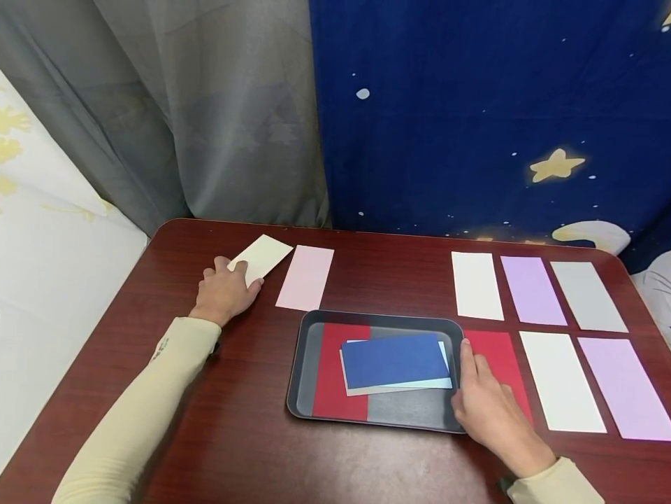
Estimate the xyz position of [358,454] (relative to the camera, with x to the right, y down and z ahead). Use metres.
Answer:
(0.032, 0.316, 0.466)

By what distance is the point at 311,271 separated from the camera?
2.163 feet

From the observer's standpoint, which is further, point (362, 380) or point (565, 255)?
point (565, 255)

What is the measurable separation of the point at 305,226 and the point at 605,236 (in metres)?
0.606

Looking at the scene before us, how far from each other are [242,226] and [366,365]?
42.3cm

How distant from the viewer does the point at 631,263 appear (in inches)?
26.06

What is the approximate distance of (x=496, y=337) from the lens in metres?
0.568

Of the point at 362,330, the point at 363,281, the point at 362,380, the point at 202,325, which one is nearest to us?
the point at 202,325

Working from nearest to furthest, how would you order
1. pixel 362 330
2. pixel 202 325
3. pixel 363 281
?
1. pixel 202 325
2. pixel 362 330
3. pixel 363 281

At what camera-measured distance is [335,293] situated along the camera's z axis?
626 millimetres

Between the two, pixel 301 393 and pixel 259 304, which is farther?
pixel 259 304

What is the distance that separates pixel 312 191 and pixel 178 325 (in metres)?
0.364

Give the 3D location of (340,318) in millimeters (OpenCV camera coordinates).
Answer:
(9, 130, 586)

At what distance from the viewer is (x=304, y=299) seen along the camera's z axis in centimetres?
61.9

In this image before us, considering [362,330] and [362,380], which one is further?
[362,330]

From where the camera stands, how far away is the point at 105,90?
23.36 inches

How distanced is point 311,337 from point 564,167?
1.713ft

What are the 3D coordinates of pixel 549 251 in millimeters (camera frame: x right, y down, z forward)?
(441, -2, 685)

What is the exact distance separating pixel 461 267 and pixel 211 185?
0.533 m

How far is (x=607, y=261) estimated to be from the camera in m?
0.662

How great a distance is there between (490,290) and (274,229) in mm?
461

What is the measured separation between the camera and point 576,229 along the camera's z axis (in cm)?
65.6

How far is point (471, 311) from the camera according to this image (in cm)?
59.6
